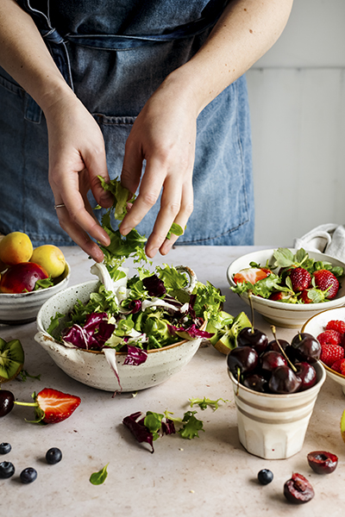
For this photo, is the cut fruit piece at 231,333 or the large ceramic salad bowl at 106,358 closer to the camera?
The large ceramic salad bowl, it seems.
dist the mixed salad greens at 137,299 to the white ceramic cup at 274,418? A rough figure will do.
Estimated: 195mm.
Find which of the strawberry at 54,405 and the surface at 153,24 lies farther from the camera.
The surface at 153,24 is further.
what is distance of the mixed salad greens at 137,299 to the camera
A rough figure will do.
About 717mm from the camera.
